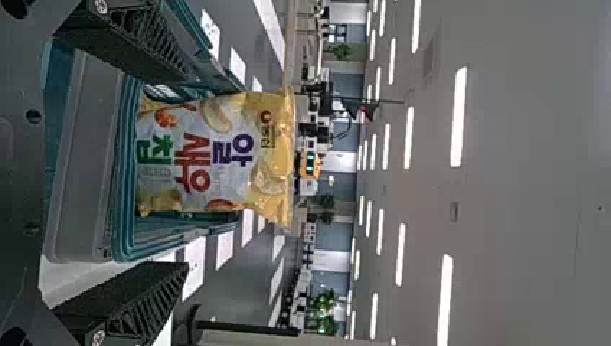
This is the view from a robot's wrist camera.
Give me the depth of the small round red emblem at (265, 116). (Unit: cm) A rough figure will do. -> I'd estimate 41 cm.
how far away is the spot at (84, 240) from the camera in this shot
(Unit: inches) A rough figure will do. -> The depth is 7 in.
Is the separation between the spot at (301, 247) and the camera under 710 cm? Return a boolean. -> false
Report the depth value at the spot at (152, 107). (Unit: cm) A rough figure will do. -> 42 cm or so.
